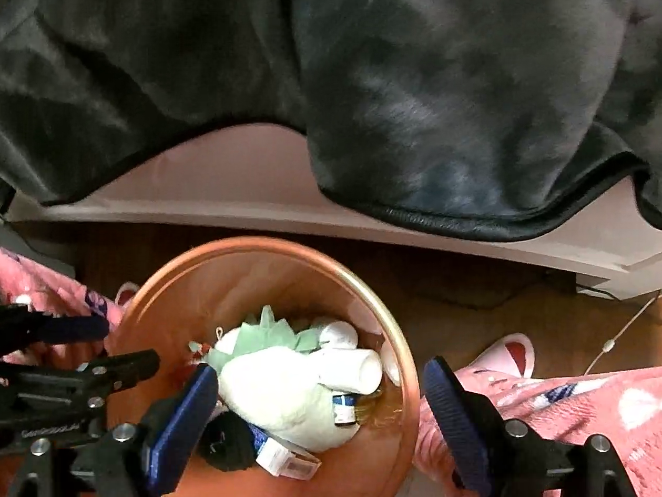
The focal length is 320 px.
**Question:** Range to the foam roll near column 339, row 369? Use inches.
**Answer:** 11.5 inches

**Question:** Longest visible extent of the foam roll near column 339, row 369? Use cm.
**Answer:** 6.5 centimetres

